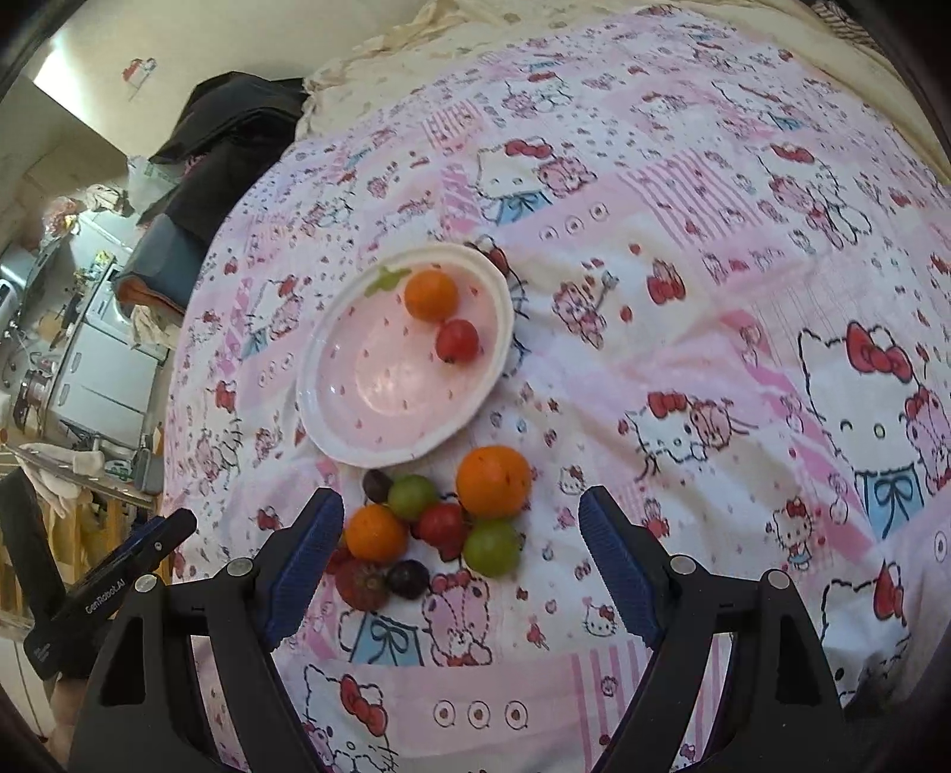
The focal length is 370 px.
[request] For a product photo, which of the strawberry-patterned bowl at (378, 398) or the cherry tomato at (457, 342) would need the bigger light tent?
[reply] the strawberry-patterned bowl
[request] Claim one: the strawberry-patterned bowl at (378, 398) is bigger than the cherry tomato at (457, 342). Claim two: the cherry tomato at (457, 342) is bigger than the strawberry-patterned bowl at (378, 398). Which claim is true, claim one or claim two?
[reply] claim one
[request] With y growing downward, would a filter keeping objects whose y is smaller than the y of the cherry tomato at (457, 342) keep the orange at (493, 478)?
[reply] no
